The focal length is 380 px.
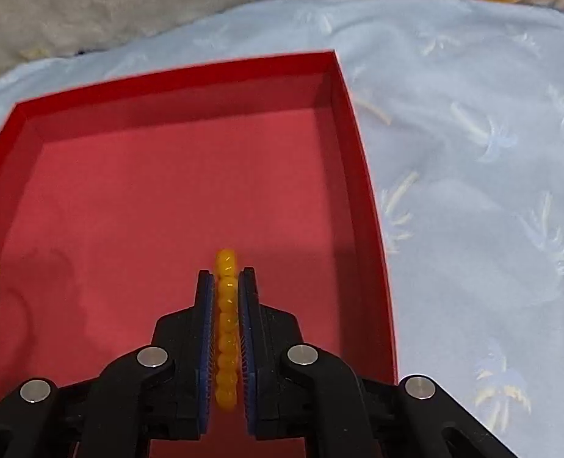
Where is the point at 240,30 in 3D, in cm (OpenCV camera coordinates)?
(-3.1, -16.4, 28.2)

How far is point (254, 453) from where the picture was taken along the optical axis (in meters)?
0.148

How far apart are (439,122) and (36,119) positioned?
0.295 meters

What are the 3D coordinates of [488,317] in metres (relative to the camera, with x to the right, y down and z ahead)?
(0.108, 0.047, 0.171)

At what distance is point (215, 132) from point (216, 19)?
0.154 m

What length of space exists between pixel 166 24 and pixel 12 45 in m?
0.200

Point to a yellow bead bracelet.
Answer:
(225, 262)

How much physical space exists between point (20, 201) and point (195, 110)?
5.84 inches

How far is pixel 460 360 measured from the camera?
0.533 ft

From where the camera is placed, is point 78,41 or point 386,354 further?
point 78,41

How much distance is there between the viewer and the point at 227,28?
11.58 inches

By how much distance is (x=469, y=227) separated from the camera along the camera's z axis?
0.197 m

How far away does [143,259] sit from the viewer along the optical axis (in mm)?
206

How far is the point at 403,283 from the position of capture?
186 millimetres

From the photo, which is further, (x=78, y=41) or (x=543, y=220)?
(x=78, y=41)

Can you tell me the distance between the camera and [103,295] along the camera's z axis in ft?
0.642

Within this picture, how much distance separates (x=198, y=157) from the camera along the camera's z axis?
241mm

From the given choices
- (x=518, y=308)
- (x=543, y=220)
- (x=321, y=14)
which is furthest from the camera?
(x=321, y=14)
